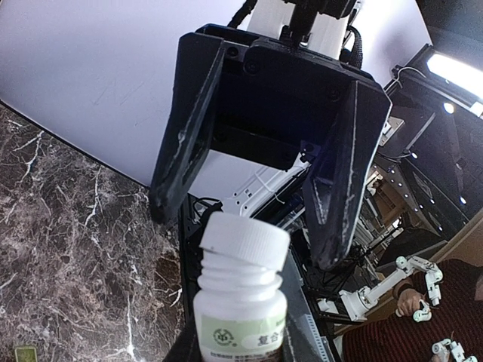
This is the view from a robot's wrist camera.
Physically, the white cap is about 1 inch in length.
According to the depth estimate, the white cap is 3 inches from the camera.
